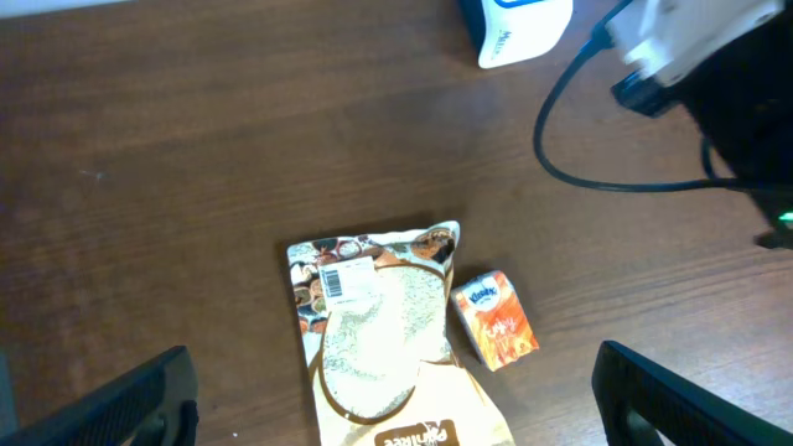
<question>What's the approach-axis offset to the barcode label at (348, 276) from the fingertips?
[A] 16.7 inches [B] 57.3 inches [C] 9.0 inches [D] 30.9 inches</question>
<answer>C</answer>
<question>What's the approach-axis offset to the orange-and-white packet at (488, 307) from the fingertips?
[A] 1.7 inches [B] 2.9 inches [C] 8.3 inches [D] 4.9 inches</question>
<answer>C</answer>
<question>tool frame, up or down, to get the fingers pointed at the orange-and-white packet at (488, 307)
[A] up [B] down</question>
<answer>B</answer>
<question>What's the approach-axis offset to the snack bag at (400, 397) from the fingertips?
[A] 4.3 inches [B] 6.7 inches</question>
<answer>B</answer>
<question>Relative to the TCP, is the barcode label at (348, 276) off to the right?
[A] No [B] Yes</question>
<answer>A</answer>
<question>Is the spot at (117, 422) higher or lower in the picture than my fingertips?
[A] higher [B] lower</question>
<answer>B</answer>
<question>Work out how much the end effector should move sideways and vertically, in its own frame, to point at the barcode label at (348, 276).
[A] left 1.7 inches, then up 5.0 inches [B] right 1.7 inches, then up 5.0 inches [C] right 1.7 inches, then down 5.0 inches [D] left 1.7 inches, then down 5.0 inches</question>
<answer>D</answer>
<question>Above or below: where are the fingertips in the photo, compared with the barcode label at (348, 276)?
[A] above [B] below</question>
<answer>B</answer>
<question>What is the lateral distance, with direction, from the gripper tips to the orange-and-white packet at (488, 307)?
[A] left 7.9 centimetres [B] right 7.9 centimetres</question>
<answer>B</answer>
